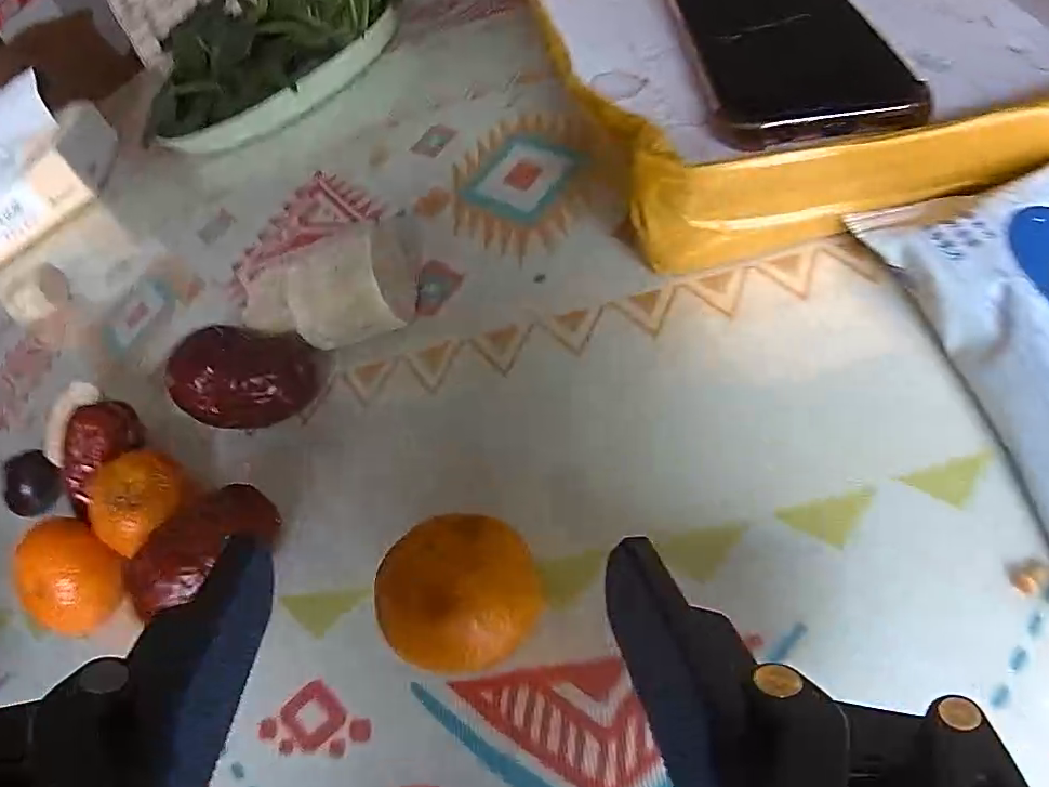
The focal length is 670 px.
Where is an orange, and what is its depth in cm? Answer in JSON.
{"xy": [460, 585], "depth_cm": 11.9}
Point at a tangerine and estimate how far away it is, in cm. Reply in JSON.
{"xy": [135, 493], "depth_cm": 17.5}
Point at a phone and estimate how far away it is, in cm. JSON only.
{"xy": [791, 62], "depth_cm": 19.2}
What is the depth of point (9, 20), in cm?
202.8
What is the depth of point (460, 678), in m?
0.14
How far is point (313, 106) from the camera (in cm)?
34.1
